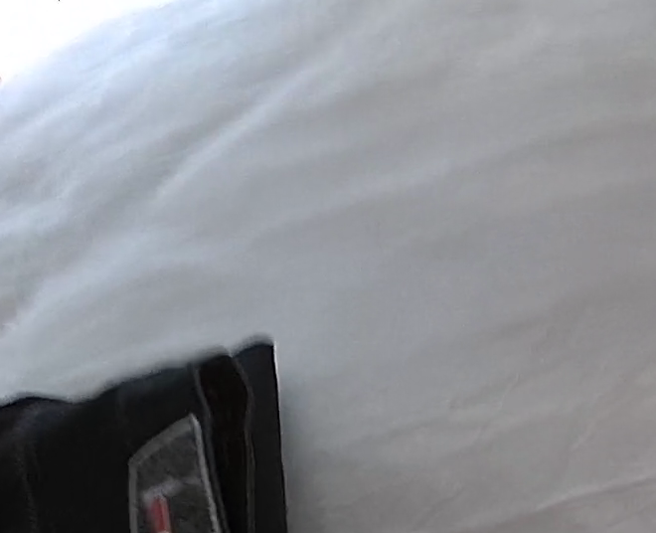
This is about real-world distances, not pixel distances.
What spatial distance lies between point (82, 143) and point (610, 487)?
0.569 m

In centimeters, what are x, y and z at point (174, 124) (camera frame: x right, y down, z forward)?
(-13.5, -13.7, 55.8)

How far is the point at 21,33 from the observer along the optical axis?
94.55 inches

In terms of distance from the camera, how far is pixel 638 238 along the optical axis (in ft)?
1.041

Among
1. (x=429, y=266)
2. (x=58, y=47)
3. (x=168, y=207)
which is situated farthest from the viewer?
(x=58, y=47)

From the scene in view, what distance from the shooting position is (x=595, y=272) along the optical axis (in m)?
0.306

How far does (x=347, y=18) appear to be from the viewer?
0.669 meters

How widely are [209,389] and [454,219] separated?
208mm

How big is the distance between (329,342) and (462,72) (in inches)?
12.26

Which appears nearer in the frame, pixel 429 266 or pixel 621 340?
pixel 621 340

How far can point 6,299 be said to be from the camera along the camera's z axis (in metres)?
0.419

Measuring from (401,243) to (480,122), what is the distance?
14.3 cm

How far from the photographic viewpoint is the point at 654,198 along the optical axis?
33.7 cm

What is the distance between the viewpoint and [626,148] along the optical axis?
37.8cm

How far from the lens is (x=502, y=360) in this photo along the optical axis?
0.922 ft

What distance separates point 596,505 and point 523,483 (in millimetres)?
33

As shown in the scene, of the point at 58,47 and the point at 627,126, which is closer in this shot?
the point at 627,126

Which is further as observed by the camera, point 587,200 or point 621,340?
point 587,200

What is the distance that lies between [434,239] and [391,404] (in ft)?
0.387

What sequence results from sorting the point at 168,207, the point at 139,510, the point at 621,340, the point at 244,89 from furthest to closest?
the point at 244,89
the point at 168,207
the point at 621,340
the point at 139,510

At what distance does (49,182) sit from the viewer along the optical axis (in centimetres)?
55.4

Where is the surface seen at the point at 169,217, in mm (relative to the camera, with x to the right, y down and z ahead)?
(-116, -39, 452)

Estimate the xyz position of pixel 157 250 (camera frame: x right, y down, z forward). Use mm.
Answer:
(-117, -13, 422)
